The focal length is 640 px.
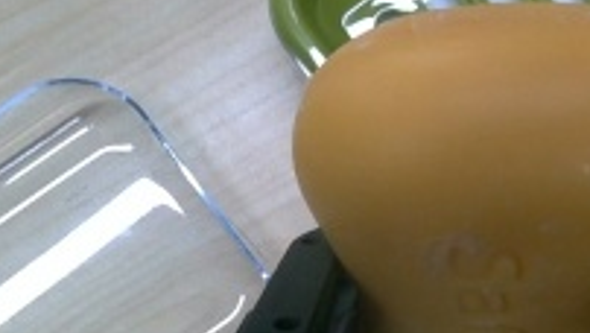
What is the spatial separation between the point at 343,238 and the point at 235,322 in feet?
0.440

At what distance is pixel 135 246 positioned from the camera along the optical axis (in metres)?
0.210

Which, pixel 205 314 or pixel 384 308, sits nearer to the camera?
pixel 384 308

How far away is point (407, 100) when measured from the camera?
0.070 metres

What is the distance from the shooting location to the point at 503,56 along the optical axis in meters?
0.067

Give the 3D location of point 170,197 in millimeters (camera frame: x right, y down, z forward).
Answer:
(-37, 10, 209)

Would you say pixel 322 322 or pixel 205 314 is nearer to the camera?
pixel 322 322

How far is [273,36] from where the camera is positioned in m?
0.210

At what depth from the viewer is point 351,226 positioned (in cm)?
7.8

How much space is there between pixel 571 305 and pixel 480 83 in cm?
3.3

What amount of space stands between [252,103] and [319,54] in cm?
4.1

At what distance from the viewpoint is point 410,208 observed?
0.237 feet

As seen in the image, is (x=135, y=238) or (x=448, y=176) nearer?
(x=448, y=176)

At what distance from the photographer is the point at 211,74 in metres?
0.211

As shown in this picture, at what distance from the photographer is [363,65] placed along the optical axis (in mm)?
74

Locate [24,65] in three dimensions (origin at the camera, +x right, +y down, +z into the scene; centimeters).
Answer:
(-7.9, -2.9, 21.5)

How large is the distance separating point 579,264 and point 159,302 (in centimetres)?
16.0

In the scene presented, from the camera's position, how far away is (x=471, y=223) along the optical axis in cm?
7.1

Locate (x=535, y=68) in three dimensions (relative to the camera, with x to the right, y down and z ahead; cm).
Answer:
(2.6, -1.1, 6.6)
